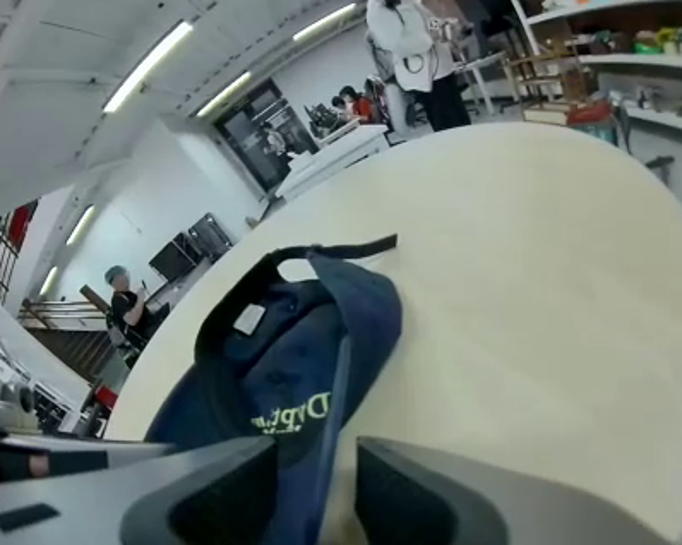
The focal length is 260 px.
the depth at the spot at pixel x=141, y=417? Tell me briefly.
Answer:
It's roughly 0.29 m from the lens.
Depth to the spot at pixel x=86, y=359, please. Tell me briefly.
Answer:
Somewhere near 3.27 m.
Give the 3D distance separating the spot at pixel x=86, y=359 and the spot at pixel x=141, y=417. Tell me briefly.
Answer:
5.38 m
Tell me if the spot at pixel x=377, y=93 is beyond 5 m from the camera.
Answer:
No.
